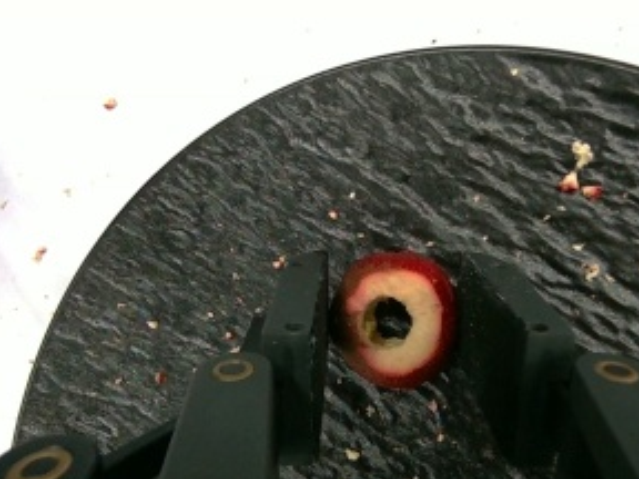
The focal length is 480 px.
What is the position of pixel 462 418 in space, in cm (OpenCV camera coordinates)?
(3.3, 4.1, 10.8)

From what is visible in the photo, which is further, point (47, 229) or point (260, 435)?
point (47, 229)

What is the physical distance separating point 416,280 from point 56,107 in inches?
5.78

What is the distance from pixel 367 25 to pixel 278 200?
0.061 meters

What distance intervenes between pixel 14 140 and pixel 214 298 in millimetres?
104

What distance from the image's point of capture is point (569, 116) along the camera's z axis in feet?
0.331

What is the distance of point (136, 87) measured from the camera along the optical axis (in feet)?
0.530

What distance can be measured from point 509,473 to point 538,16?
115 mm

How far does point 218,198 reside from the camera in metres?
0.124

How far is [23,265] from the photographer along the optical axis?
0.163 meters

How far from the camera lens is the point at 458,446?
0.351 ft

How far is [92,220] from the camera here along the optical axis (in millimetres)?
158

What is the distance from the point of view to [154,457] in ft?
0.213

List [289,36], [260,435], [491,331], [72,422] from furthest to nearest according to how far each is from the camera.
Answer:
[289,36] → [72,422] → [491,331] → [260,435]

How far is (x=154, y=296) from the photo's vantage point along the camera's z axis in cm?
12.6

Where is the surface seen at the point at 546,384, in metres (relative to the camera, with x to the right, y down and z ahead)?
(0.033, 0.021, 0.067)

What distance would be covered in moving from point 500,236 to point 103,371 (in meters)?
0.105

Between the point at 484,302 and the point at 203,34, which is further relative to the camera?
the point at 203,34

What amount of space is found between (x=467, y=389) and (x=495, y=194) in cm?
4.5

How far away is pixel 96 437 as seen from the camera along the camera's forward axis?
0.125m

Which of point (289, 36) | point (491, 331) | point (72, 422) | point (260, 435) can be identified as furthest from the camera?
point (289, 36)

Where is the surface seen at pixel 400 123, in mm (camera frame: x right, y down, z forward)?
(19, -27, 113)

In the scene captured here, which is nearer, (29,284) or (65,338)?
(65,338)
